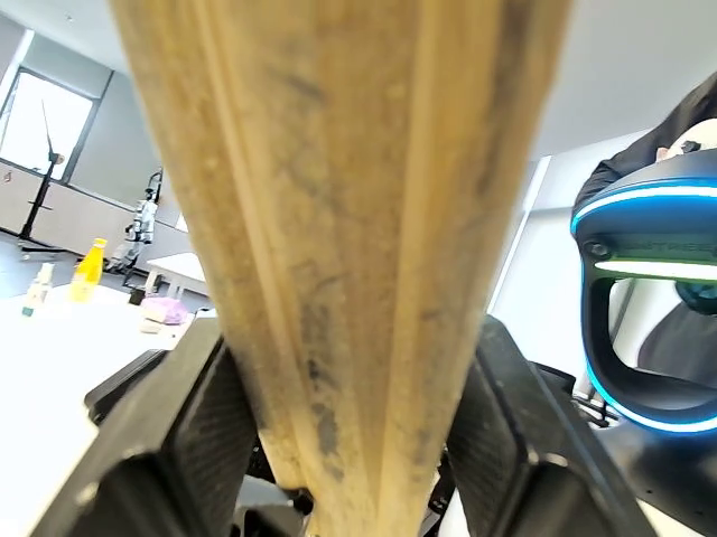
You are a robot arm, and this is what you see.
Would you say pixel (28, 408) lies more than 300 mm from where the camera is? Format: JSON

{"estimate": true}

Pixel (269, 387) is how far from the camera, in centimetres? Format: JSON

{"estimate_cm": 6.7}

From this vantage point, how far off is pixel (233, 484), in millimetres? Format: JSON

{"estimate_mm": 69}

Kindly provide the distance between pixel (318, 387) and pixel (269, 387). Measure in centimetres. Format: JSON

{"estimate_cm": 1.2}

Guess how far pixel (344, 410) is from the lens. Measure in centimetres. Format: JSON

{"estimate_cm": 6.2}

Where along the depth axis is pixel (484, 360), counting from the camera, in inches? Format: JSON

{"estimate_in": 2.5}

